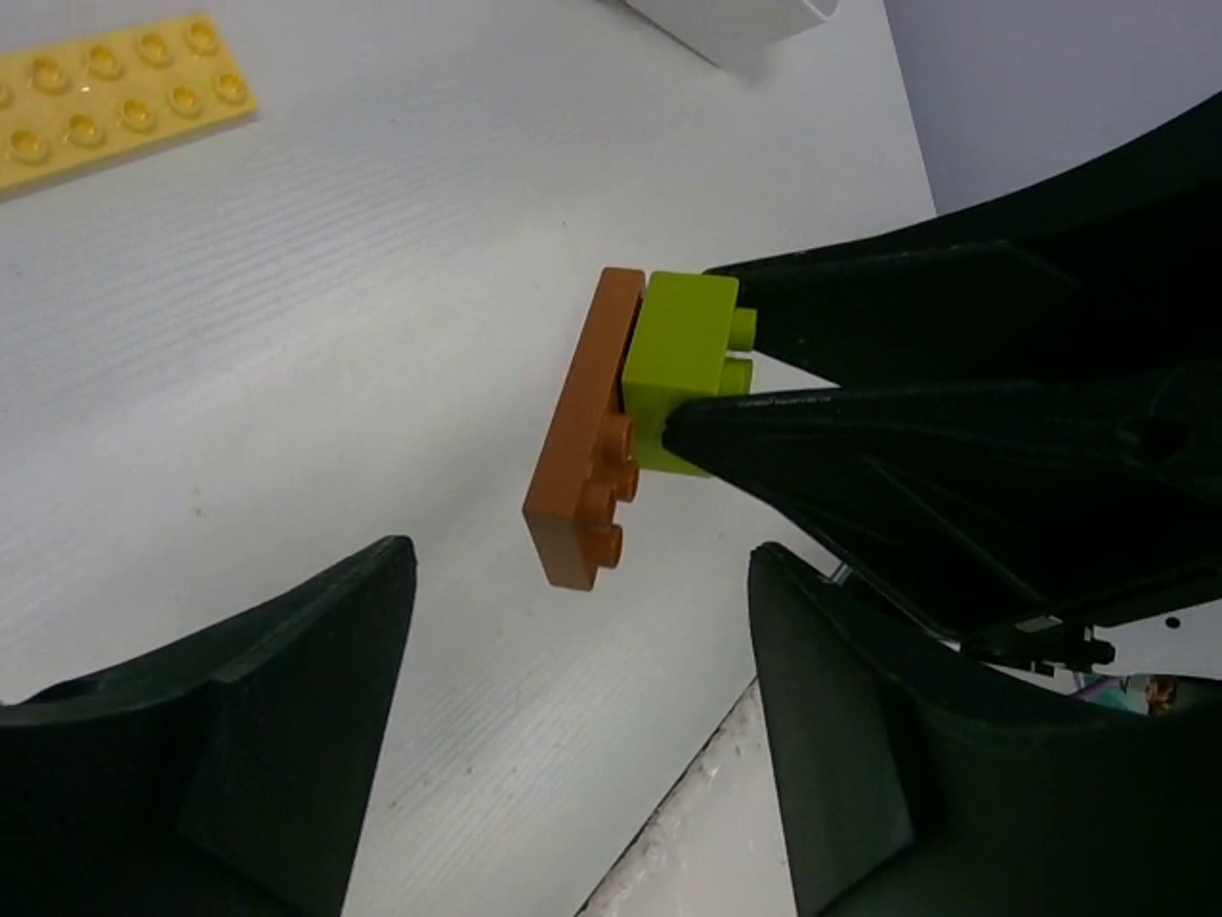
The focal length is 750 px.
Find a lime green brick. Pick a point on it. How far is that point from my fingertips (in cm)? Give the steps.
Where the fingertips would meet: at (575, 554), depth ≈ 14.9 cm
Lime green brick: at (690, 323), depth ≈ 15.1 cm
Forward = object depth − fingertip depth = 15.1 − 14.9 = 0.2 cm
Right of the fingertips ≈ 2.3 cm
Down from the fingertips ≈ -4.6 cm
Total distance = √(forward² + right² + down²) = √(0.2² + 2.3² + (-4.6)²) = 5.1 cm
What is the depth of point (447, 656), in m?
0.314
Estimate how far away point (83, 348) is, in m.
0.227
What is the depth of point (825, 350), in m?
0.173
